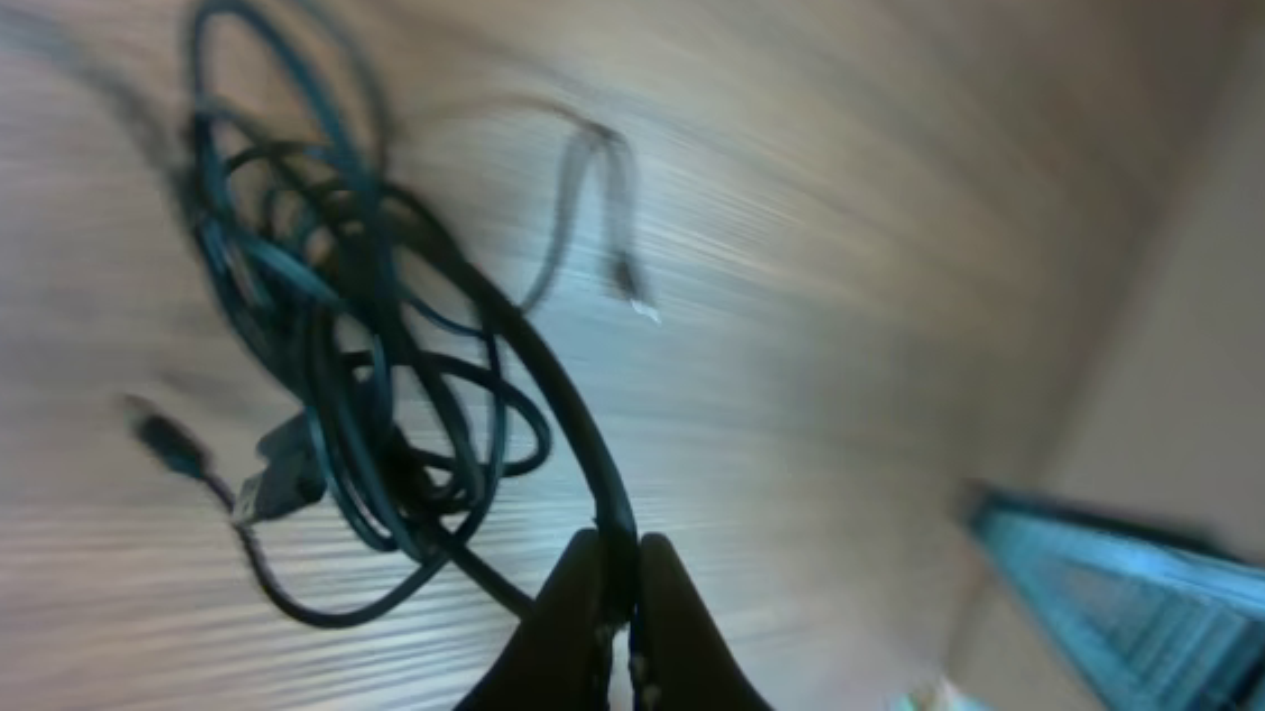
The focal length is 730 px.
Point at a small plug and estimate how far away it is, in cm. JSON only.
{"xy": [164, 438], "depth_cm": 23.0}
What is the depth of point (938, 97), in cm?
41.1
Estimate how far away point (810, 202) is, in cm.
37.7
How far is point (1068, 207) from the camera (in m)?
0.57
